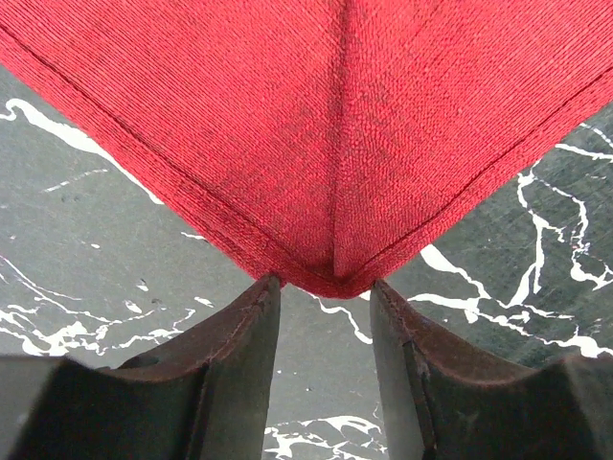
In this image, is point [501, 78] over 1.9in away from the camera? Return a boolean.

True

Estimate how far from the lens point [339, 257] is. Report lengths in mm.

143mm.

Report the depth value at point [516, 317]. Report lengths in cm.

16.9cm.

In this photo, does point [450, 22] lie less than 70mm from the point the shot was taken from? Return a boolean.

False

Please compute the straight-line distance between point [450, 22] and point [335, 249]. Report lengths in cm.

7.6cm.

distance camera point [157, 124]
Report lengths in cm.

12.4cm.

